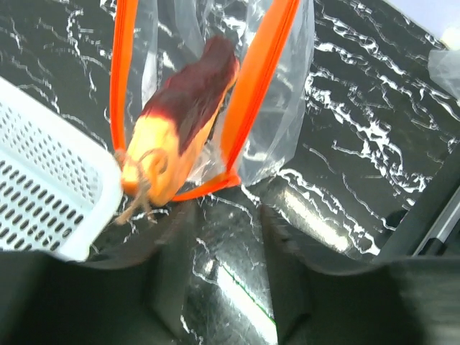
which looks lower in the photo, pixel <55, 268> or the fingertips Pixel <55, 268>
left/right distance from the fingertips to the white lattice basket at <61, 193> Left: 17.3 cm
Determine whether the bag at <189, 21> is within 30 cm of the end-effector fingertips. No
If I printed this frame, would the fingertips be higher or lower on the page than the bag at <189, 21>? Lower
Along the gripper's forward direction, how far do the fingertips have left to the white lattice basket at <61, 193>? 8.8 cm
